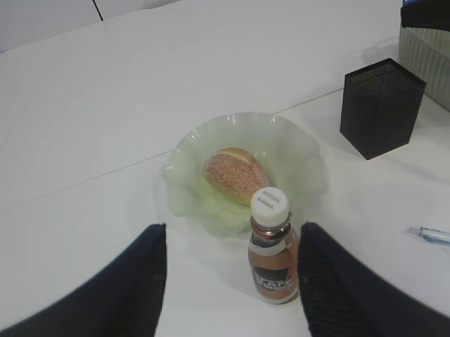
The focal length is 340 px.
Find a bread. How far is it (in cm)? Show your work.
Position in the image: (232, 170)
Edges: (219, 190), (253, 157)
Size in pixels = √((253 − 219)² + (190 − 157)²) = 47 px
True size ≈ 6.4 cm
Depth = focal length × true size ÷ size in pixels = 340 × 6.4 ÷ 47 = 46.3 cm
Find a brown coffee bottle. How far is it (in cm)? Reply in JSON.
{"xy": [274, 241], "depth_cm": 30.7}
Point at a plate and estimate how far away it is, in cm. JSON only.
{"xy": [285, 150], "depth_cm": 51.1}
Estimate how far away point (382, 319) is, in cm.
6.7
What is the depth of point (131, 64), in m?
0.799
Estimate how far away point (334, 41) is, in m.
0.725
